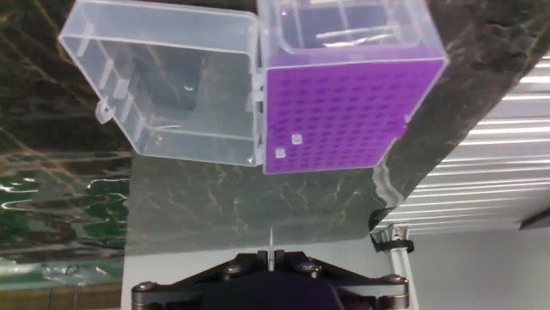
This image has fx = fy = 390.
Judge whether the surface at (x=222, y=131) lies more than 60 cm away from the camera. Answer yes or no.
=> no
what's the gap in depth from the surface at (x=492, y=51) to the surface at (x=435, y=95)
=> 4.0 cm
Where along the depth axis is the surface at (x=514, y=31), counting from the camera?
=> 22.4 cm
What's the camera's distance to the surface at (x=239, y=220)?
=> 53.7 cm
